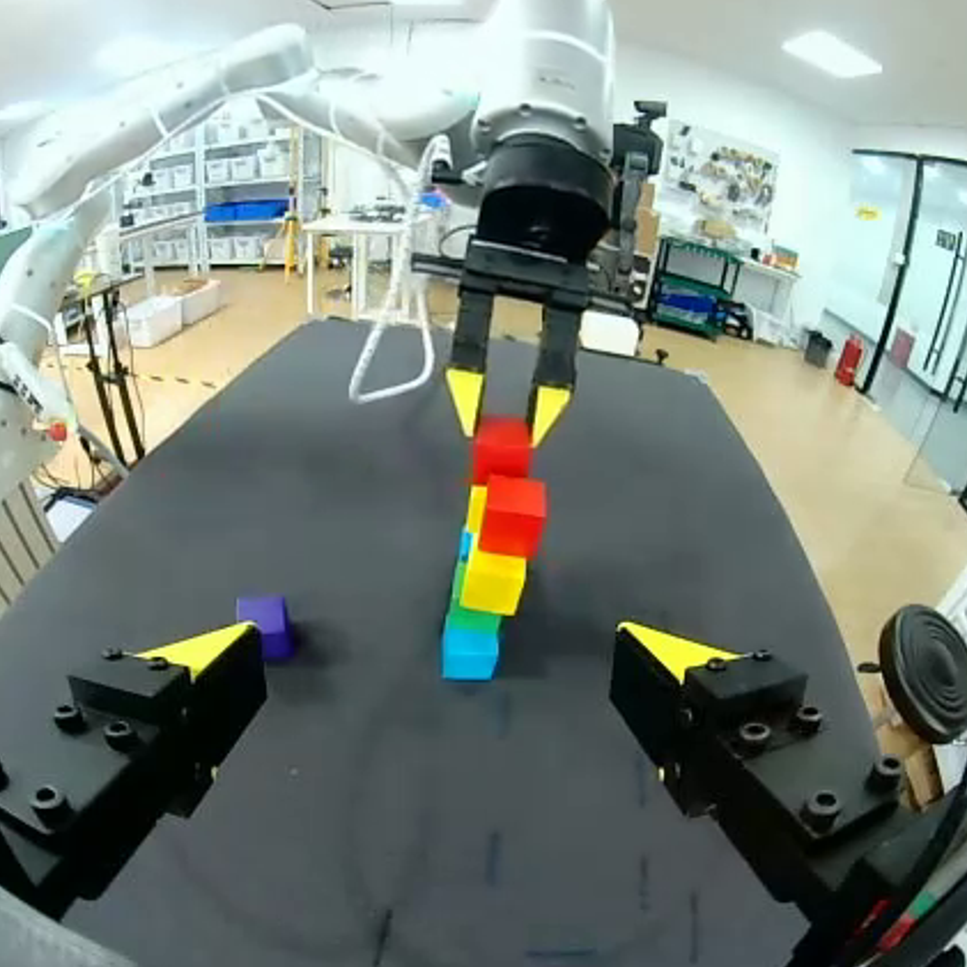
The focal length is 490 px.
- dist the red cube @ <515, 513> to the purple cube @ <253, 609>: 6.7 in.
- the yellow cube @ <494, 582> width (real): 1.2 in.
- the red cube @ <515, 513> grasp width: 1.2 in.
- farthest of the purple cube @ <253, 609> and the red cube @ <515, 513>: The purple cube.
